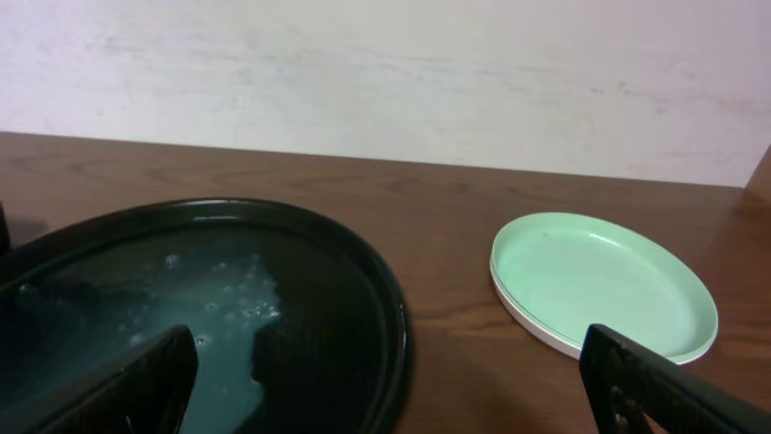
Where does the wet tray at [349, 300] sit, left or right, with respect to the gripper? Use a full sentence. The lateral correction needed for the wet tray at [349, 300] is to the left.
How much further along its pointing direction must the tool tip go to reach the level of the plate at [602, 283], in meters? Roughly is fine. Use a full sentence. Along the tool axis, the plate at [602, 283] sits beyond the tool tip by 0.24 meters.
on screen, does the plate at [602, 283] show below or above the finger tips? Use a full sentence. The plate at [602, 283] appears above the finger tips in the photo.
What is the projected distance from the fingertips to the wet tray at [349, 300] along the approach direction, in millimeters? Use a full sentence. Along the gripper's pointing direction, the wet tray at [349, 300] lies ahead of the fingertips by 211 millimeters.
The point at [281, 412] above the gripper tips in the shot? No.
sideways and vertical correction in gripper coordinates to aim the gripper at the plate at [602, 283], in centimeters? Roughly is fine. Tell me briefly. Shift 21 centimeters to the right and 14 centimeters down.
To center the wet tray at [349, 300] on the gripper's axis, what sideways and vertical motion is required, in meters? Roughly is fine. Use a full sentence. The gripper should go 0.03 meters to the left and 0.14 meters down.
